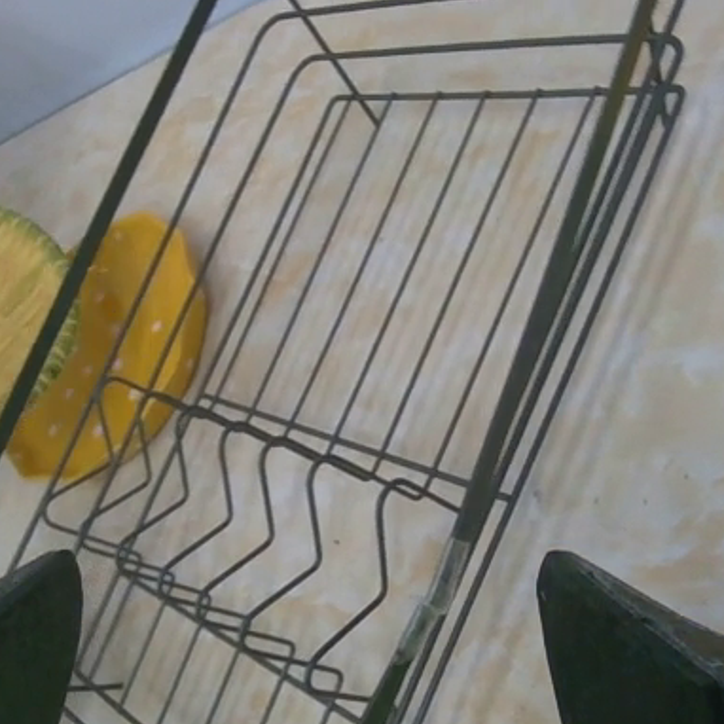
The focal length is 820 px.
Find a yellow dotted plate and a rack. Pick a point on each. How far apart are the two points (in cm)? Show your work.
Yellow dotted plate: at (127, 254), depth ≈ 56.7 cm
Rack: at (374, 203), depth ≈ 46.7 cm
Difference in the image plane ≈ 16.6 cm
Depth difference = 56.7 - 46.7 = 10.0 cm
Straight-line distance = √(difference in the image plane² + depth difference²) = √(16.6² + 10.0²) = 19.4 cm
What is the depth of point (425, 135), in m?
0.46
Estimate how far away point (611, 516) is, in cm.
33.1
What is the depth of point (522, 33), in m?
0.44
